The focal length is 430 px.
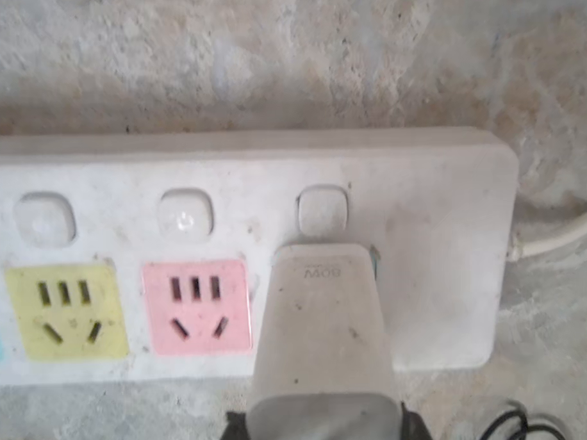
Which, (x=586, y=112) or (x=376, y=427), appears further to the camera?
(x=586, y=112)

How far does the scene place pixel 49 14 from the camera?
5.14 inches

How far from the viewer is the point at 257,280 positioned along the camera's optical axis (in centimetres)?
13.1

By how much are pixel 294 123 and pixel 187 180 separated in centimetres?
4.1

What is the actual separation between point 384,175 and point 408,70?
38mm

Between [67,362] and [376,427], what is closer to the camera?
[376,427]

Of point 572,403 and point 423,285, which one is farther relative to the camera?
point 572,403

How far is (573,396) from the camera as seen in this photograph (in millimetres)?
184

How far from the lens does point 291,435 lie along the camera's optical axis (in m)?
0.08

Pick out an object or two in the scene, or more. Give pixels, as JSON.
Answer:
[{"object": "boxy white plug", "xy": [319, 332]}]

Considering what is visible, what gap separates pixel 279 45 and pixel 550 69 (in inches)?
3.48

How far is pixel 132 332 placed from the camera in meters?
0.14

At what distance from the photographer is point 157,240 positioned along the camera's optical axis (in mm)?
127

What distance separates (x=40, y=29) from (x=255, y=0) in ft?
0.21

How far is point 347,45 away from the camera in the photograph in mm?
130

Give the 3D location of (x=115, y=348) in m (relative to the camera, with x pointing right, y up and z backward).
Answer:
(-0.054, -0.036, -0.142)

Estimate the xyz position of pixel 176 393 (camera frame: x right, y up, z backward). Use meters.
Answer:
(-0.047, -0.066, -0.188)

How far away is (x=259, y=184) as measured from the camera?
0.12 metres
